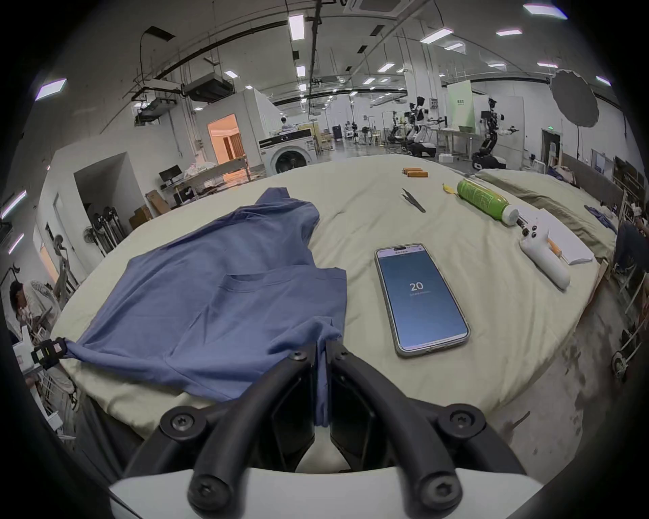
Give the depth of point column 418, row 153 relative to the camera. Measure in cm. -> 385.5 centimetres
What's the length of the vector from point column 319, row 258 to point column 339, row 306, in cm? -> 10.7 centimetres
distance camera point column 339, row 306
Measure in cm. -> 19.4 centimetres
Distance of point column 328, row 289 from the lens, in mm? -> 212 millimetres
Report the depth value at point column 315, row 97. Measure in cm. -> 627.0 centimetres
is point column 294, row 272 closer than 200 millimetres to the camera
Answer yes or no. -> no
